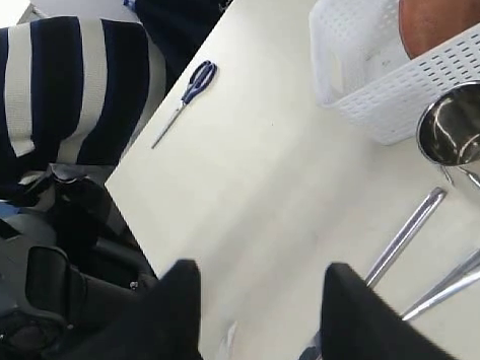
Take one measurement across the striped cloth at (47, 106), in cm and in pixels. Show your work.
Real span ≈ 35.0 cm
Endpoints: (31, 24), (59, 162)
Span in pixels = √((59 − 31)² + (162 − 24)²) = 141 px
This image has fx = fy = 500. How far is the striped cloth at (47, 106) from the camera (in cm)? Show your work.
Distance from the camera = focal length × real span / span in pixels = 500 × 35.0 / 141 = 124.1 cm
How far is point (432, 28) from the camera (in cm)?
46.5
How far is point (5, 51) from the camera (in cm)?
115.0
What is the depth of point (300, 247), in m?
0.497
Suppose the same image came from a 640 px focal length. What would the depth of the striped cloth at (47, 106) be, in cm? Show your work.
Distance from the camera = focal length × real span / span in pixels = 640 × 35.0 / 141 = 158.9 cm
